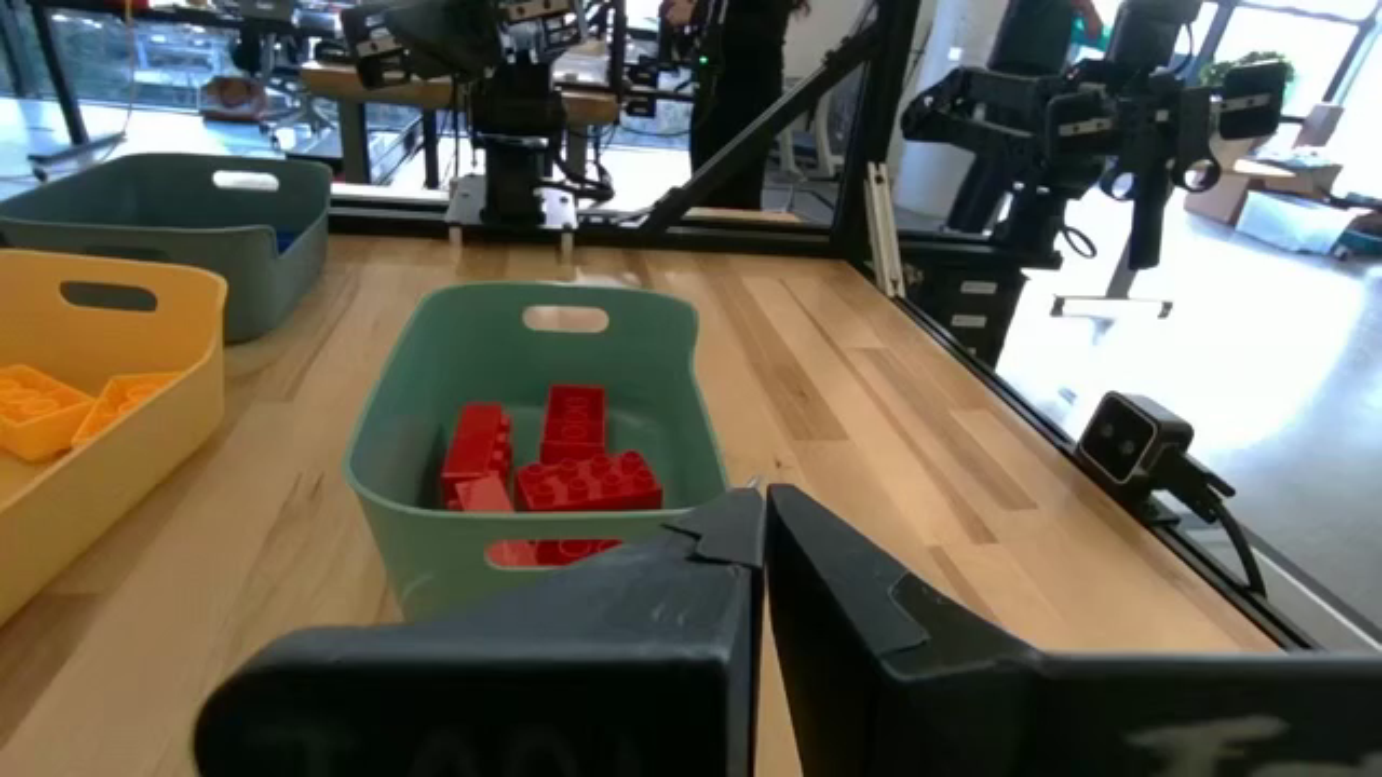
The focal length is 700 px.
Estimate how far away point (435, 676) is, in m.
0.035
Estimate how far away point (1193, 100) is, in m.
0.628
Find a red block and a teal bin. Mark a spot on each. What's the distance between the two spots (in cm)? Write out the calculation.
Red block: pixel (601, 484), depth ≈ 33.3 cm
Teal bin: pixel (471, 357), depth ≈ 39.1 cm
Offset across the image ≈ 10.3 cm
Depth offset = 39.1 - 33.3 = 5.8 cm
Straight-line distance = √(offset across the image² + depth offset²) = √(10.3² + 5.8²) = 11.8 cm
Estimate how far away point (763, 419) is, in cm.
45.4
